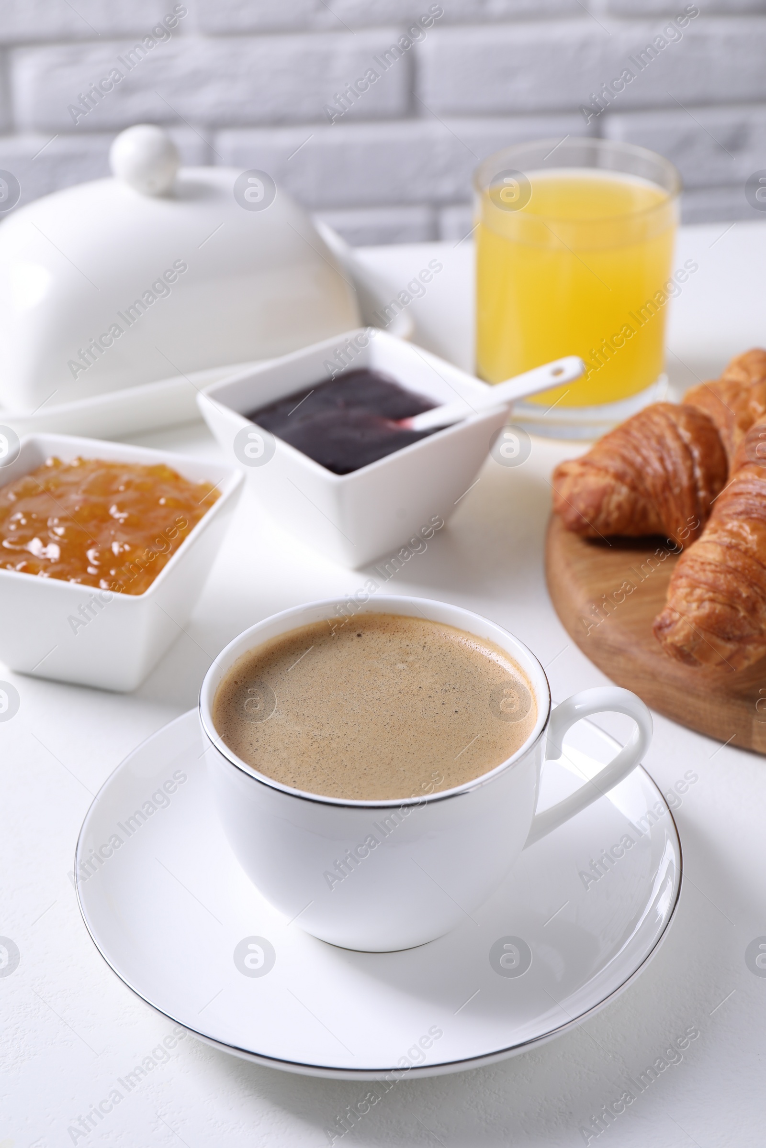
* **the white square jam bowl at (370, 488) span across (m):** 0.090
* **true length of the glass of orange juice at (575, 274) (m):** 0.107
* **object width the glass of orange juice at (575, 274) (m):** 0.077
* **width of the white coffee cup at (407, 836) in scene (m):** 0.084
* **depth at the white square jam bowl at (370, 488) (m):** 0.553
* **length estimate for the white saucer at (370, 996) (m):** 0.144
